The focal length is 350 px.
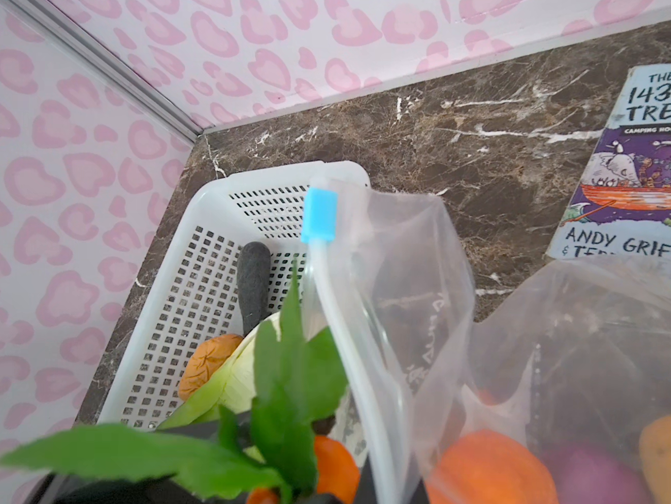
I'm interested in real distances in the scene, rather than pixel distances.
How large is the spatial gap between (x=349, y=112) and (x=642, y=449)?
19.53 inches

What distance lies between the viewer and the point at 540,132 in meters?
0.342

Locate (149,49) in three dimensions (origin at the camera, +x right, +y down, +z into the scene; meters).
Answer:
(-0.309, -0.322, 0.651)

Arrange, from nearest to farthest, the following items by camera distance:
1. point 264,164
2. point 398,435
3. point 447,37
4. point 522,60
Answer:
point 398,435
point 522,60
point 447,37
point 264,164

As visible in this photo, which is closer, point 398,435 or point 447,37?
point 398,435

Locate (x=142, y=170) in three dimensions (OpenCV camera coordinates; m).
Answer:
(-0.373, -0.150, 0.757)

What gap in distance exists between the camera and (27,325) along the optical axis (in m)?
0.636

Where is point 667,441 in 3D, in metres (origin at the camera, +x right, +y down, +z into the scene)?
(0.204, 0.109, 0.183)

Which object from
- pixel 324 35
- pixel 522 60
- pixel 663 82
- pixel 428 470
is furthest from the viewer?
pixel 324 35

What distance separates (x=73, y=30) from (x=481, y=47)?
65.8cm

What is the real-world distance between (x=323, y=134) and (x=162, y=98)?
0.400 metres

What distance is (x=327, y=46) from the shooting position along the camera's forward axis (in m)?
0.526

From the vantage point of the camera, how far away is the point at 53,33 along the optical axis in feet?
2.100

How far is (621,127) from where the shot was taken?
0.276 metres

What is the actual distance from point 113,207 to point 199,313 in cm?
39.7

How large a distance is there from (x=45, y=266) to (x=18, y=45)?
32.2 centimetres

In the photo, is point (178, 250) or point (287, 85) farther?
point (287, 85)

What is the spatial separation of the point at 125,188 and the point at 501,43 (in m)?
0.697

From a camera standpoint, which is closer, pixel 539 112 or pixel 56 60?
pixel 539 112

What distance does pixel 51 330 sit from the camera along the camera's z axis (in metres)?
0.658

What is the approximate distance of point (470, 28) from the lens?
0.426 metres

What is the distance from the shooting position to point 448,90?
0.441 m

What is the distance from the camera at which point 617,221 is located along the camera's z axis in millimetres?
250
